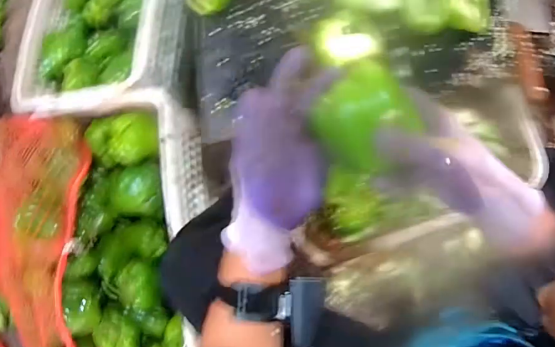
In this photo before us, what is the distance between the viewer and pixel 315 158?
34.3 cm

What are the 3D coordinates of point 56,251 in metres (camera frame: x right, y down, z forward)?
(-0.349, 0.124, 0.509)

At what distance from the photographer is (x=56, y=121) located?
0.621m

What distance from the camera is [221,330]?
315 millimetres

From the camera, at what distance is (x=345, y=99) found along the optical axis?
0.289m

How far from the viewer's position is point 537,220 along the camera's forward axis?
0.241m

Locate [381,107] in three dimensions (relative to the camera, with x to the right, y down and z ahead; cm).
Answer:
(7.8, -4.9, 27.7)

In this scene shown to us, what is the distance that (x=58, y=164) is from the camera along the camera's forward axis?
21.44 inches

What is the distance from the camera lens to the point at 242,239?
32.6cm

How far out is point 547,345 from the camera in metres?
0.318

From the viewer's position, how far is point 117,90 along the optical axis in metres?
0.585

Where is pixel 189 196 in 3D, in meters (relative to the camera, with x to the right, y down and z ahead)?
(-0.146, 0.039, 0.618)
